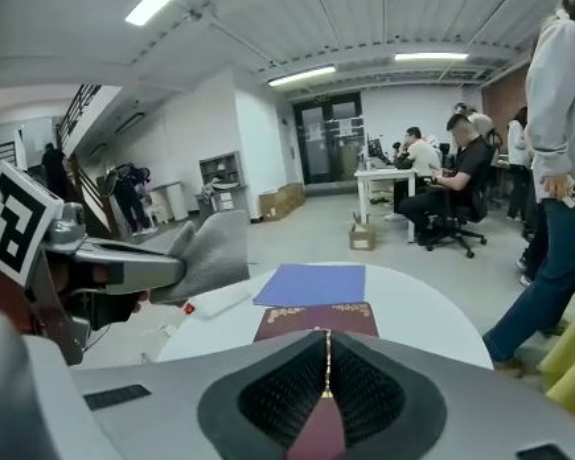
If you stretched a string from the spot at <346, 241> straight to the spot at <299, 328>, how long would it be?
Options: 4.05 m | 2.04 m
2.04 m
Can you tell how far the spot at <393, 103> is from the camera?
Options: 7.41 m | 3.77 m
3.77 m
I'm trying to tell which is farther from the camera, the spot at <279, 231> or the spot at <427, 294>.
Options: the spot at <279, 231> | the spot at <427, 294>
the spot at <279, 231>
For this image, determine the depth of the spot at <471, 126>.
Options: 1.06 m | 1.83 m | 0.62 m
1.06 m
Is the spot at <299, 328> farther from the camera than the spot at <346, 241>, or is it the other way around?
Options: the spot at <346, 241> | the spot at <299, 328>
the spot at <346, 241>
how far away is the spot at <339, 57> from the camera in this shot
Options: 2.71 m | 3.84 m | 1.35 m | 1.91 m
2.71 m
